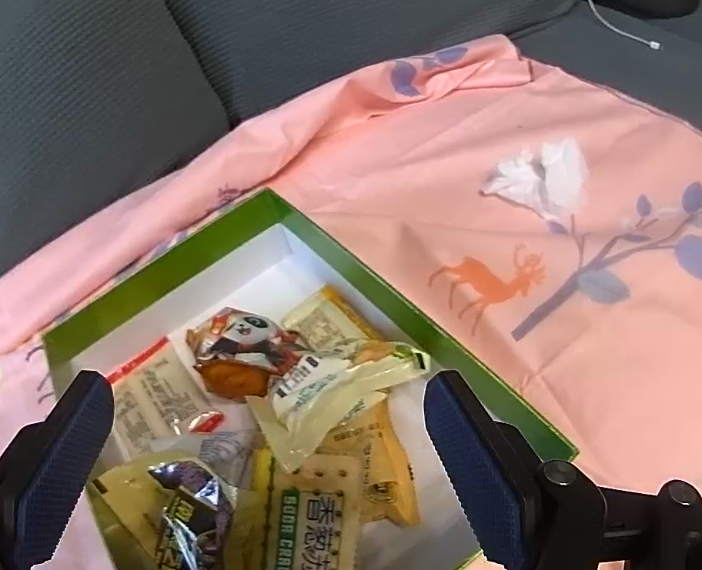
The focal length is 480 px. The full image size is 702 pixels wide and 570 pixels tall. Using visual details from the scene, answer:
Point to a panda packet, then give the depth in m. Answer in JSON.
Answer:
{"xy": [245, 346], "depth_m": 0.267}

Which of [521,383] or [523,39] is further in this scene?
[523,39]

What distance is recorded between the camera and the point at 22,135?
14.10 inches

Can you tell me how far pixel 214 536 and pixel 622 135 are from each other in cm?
46.6

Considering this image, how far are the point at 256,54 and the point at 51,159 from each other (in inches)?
9.59

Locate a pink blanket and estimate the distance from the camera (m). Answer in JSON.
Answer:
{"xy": [660, 338], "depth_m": 0.272}

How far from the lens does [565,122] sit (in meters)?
0.427

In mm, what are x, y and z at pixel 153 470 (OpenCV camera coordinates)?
(-97, 98, 216)

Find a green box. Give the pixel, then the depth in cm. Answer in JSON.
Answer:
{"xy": [499, 385], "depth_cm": 20.9}

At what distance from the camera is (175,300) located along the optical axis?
0.334 meters

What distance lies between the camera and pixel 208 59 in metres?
0.459

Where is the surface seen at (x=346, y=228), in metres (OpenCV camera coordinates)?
(-0.003, -0.047, 0.396)

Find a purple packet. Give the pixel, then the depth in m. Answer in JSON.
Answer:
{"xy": [191, 531], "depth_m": 0.182}

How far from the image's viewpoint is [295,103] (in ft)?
1.444

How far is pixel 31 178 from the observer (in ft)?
1.245

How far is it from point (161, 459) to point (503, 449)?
0.191m

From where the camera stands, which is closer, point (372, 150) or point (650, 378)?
point (650, 378)

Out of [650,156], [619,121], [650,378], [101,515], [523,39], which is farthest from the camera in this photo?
[523,39]

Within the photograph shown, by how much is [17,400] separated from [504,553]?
0.424 m

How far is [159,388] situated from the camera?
0.306m

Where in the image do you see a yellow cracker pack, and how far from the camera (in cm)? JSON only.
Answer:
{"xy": [306, 554], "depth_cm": 20.0}

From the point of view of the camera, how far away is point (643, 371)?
0.870 feet
